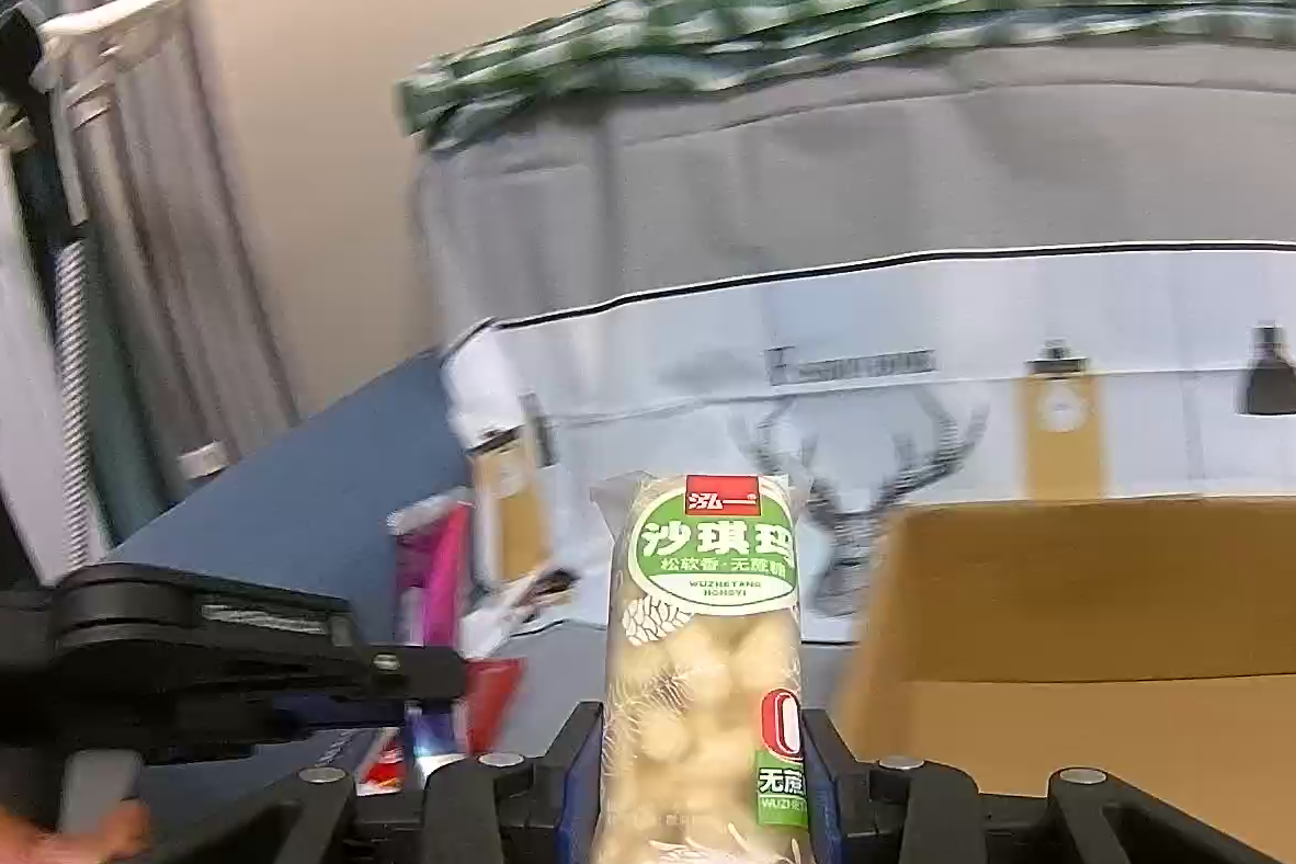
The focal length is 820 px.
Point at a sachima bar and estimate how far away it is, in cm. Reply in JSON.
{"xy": [707, 677], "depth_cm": 13.1}
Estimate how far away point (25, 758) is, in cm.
15.4
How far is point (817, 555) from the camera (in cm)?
59.4
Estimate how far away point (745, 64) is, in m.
0.555
